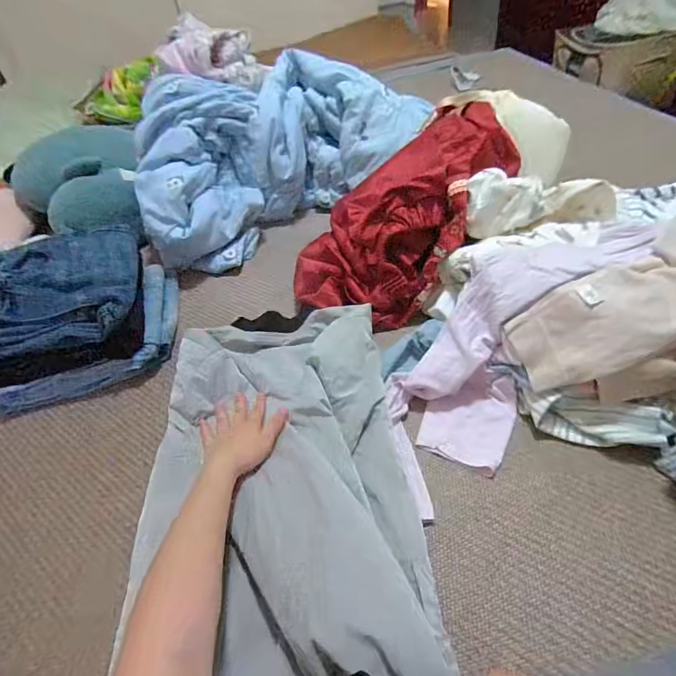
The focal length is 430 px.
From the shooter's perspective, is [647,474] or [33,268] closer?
[647,474]

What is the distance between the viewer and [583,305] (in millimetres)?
491

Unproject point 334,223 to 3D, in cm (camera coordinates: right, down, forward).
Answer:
(-0.6, -20.4, 76.0)

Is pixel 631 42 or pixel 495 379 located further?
pixel 631 42

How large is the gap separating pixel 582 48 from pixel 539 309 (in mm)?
2406

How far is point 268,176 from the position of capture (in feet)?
3.04

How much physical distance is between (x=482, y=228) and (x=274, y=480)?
0.46 metres

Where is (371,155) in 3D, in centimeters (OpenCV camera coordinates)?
(6.9, -37.7, 88.1)

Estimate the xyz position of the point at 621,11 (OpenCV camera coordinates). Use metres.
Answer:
(1.380, -1.591, 2.078)

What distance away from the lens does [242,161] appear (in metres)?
0.96

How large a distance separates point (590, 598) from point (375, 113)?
0.88 metres

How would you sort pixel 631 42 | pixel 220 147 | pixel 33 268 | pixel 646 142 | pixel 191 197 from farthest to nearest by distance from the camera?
pixel 631 42 > pixel 646 142 > pixel 220 147 > pixel 191 197 > pixel 33 268

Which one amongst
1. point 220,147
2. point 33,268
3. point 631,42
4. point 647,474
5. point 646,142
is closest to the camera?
point 647,474

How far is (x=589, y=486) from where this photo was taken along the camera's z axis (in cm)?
47.1

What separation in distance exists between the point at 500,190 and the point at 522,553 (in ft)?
1.55

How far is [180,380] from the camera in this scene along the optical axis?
618 mm

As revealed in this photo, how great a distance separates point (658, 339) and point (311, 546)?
0.44m

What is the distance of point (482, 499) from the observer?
47.6cm

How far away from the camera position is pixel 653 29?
6.498 ft

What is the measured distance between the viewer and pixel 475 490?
1.589ft

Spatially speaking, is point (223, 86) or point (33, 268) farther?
point (223, 86)

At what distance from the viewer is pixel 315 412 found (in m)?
0.54

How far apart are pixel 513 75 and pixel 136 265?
1496mm
